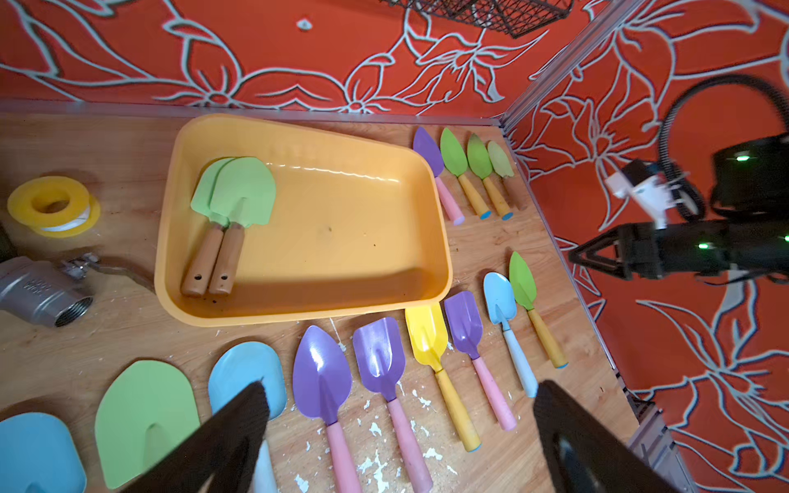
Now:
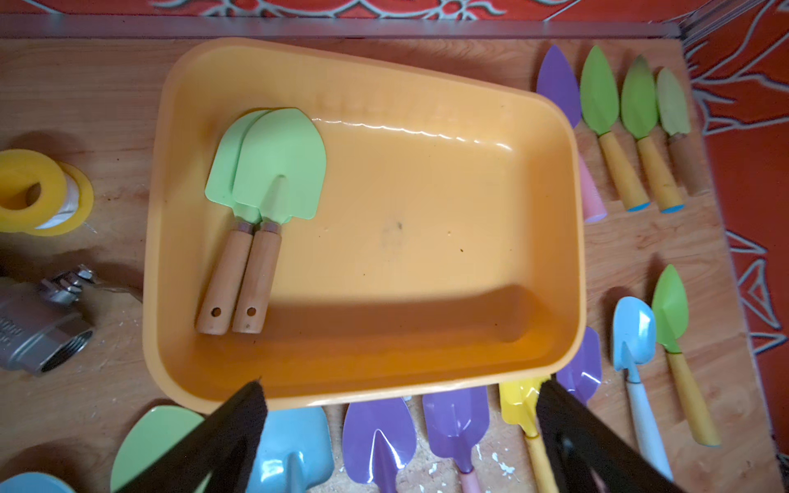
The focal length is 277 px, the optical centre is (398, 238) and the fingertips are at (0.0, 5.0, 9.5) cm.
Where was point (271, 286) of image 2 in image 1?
[237, 265]
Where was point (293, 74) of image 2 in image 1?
[254, 135]
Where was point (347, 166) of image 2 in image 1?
[291, 192]
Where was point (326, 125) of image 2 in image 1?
[276, 167]
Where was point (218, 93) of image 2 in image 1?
[204, 146]
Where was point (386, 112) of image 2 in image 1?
[316, 160]
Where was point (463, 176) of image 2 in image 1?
[370, 198]
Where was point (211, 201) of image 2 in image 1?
[195, 211]
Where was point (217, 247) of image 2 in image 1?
[197, 240]
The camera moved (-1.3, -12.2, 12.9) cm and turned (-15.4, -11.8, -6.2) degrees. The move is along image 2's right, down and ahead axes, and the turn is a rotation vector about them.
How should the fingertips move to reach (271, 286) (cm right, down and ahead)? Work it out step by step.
Same point in image 1: (237, 265)
Lens distortion: small
Corrected for the turn = (237, 265) rotated by (15.4, 11.8, 6.2) degrees = (306, 177)
Disparity in y = 177 - 286 = -109 px
Pixels from centre = 177 - 238 = -61 px
Depth = (focal length × move down - pixels from centre × move ahead) / disparity = (277 × (-12.2) - (-61) × 12.9) / (-109) = (-3379.4 - (-786.9)) / (-109) = -2592.5 / (-109) = 23.8 cm
Right of the camera ≈ -11.0 cm
Down from the camera ≈ 3.9 cm
Offset = (right, down, depth) - fingertips = (-11.0, 3.9, 23.8) - (0.0, 5.0, 9.5) = (-11.0, -1.1, 14.3) cm
Between the fingers? no
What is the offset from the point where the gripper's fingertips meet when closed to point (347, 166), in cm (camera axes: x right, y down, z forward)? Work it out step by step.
Same point in image 1: (291, 192)
Lens distortion: small
Corrected for the turn = (291, 192) rotated by (15.4, 11.8, 6.2) degrees = (356, 106)
Disparity in y = 106 - 166 = -60 px
Pixels from centre = 106 - 238 = -132 px
Depth = (focal length × move down - pixels from centre × move ahead) / disparity = (277 × (-12.2) - (-132) × 12.9) / (-60) = (-3379.4 - (-1702.8)) / (-60) = -1676.6 / (-60) = 27.9 cm
Right of the camera ≈ -5.2 cm
Down from the camera ≈ -6.8 cm
Offset = (right, down, depth) - fingertips = (-5.2, -6.8, 27.9) - (0.0, 5.0, 9.5) = (-5.2, -11.8, 18.4) cm
Between the fingers? no
